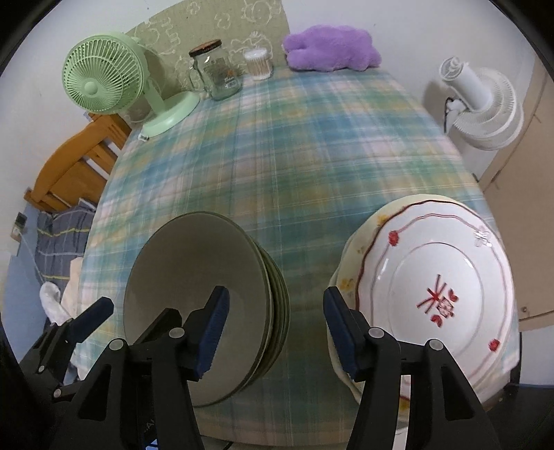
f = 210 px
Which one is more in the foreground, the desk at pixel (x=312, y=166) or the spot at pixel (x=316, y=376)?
the spot at pixel (x=316, y=376)
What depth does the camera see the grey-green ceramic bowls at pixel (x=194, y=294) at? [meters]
0.135 meters
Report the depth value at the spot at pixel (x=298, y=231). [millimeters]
231 millimeters
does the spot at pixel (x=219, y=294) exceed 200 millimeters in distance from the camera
no
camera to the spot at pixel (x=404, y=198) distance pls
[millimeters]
174 millimeters
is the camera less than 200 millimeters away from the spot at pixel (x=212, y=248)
yes
